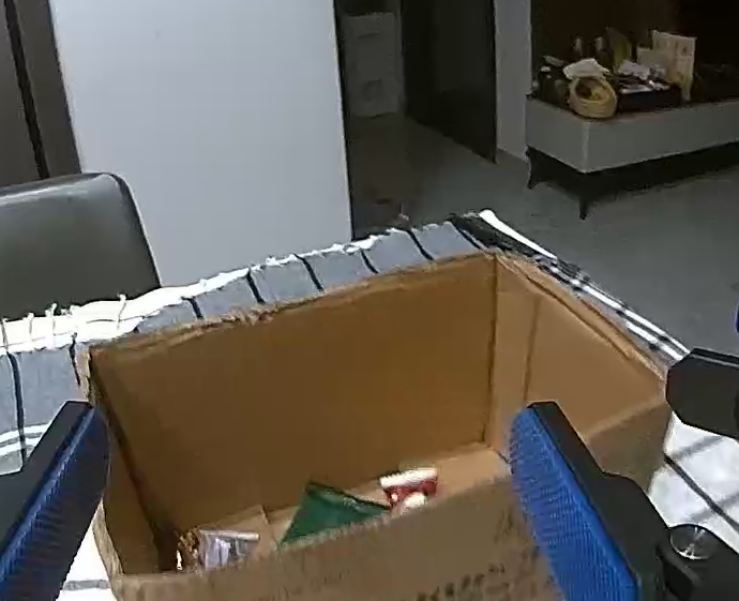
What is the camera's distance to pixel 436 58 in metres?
3.170

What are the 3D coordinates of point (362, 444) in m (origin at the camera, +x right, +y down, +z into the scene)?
(-0.003, 0.086, 0.388)

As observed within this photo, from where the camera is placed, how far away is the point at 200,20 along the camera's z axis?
1.224 meters

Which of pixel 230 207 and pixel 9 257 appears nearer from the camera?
pixel 9 257

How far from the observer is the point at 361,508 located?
37.2 centimetres

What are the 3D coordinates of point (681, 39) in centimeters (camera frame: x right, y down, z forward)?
(129.0, -101.7, 230.5)

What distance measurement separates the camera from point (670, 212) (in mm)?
2384

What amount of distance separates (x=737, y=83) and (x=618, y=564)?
10.485ft

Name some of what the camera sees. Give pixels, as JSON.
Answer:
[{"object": "green packet", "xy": [334, 513]}]

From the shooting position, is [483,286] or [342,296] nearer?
[342,296]

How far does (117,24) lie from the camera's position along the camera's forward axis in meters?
1.158

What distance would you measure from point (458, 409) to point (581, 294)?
0.793 feet

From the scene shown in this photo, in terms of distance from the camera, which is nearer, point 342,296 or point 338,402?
point 342,296

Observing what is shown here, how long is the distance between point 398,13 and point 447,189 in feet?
4.271

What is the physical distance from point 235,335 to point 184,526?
0.443 feet

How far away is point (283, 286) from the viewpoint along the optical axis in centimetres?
64.4

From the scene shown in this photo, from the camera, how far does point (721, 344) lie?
1650 millimetres

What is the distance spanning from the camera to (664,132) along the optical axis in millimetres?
2349
